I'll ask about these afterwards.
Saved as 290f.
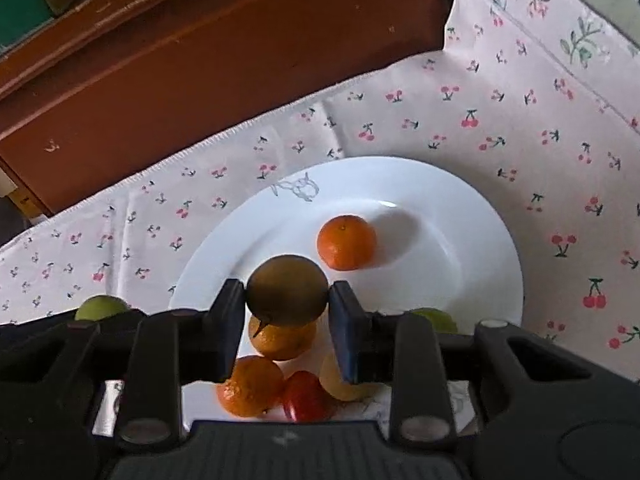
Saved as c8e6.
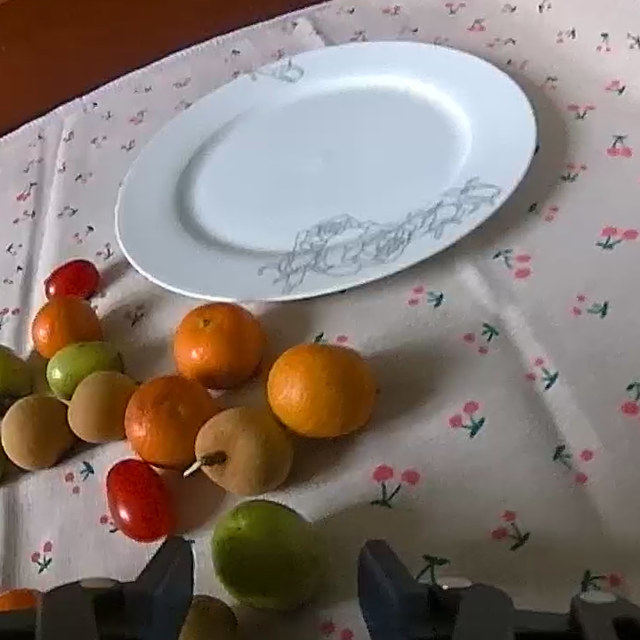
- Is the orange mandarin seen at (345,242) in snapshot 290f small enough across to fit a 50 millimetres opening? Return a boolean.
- true
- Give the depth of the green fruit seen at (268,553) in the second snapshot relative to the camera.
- Around 167 millimetres.
